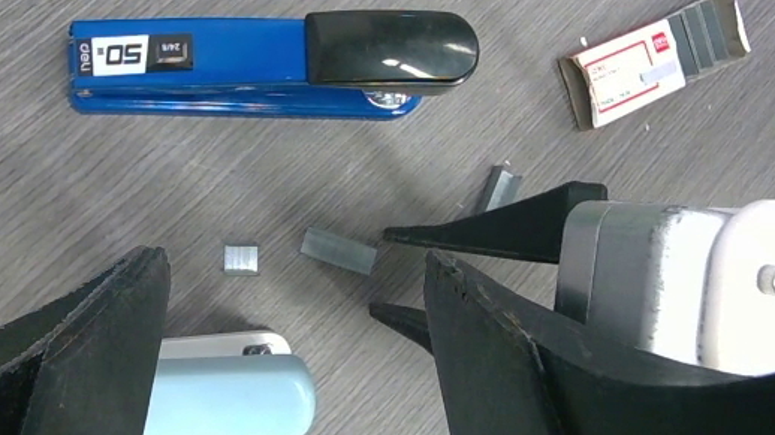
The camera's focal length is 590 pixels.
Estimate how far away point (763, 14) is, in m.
0.351
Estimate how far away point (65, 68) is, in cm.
22.8
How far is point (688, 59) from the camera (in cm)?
31.8
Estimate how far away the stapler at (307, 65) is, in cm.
20.5
